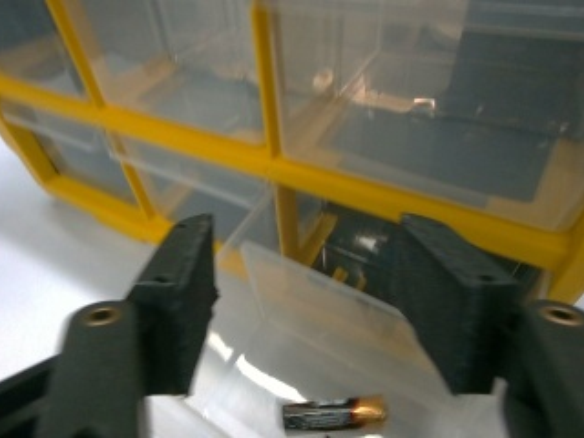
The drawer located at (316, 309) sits 18.1 cm from the camera.
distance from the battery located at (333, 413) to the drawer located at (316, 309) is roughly 5.9 cm
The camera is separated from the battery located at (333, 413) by 19.9 cm.
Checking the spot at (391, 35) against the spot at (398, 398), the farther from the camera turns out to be the spot at (398, 398).
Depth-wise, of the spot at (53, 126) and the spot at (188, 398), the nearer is the spot at (188, 398).
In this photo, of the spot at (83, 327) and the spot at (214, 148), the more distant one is the spot at (214, 148).
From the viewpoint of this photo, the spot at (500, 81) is 11.6 cm away.
